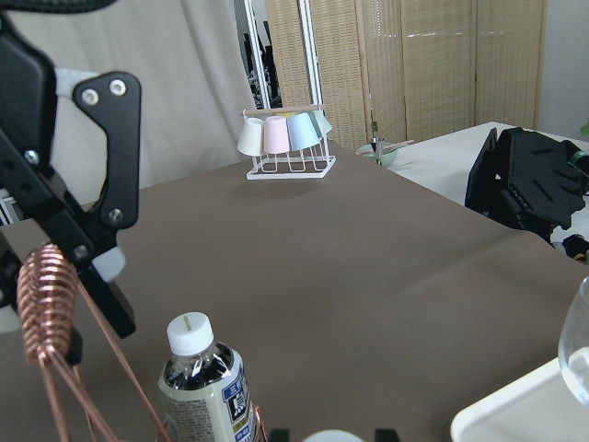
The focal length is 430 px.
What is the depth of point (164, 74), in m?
1.745
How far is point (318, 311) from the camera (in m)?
0.625
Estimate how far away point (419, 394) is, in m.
0.469
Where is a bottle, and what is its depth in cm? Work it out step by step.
Position in the image: (201, 384)
Opposite edges: (160, 391), (244, 372)
Size in pixels = sqrt((244 - 160)**2 + (391 - 372)**2) = 86 px
Real size ~ 6.1 cm
Depth = focal length * real size / size in pixels = 430 * 6.1 / 86 = 30.5 cm
